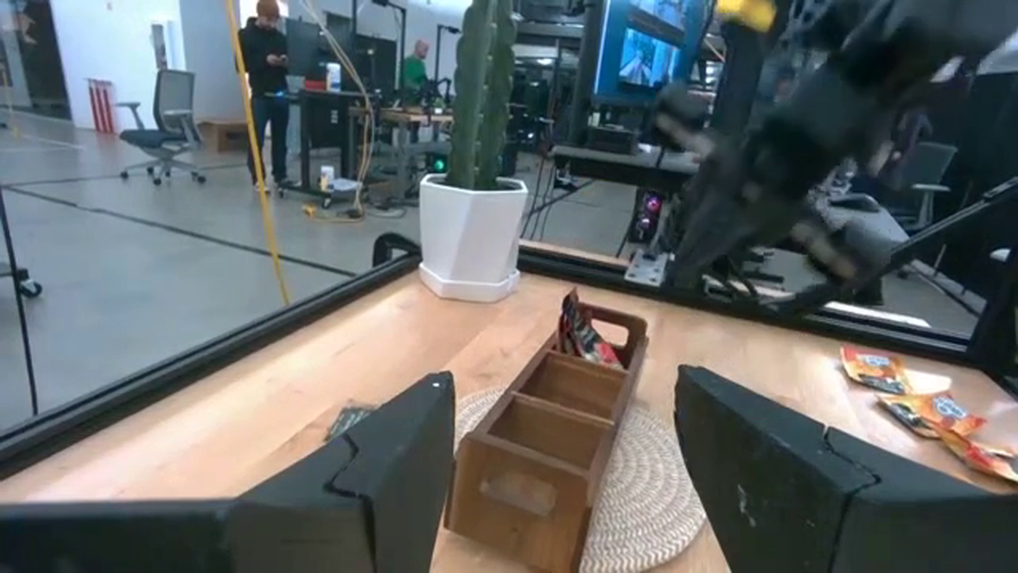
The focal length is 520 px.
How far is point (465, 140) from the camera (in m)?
0.602
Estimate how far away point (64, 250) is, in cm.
283.9
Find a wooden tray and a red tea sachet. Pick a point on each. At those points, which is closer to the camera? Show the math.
Wooden tray: at (532, 419), depth ≈ 33.7 cm
Red tea sachet: at (875, 368), depth ≈ 57.7 cm
Depths: 33.7 < 57.7
Answer: wooden tray
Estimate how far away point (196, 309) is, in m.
2.349
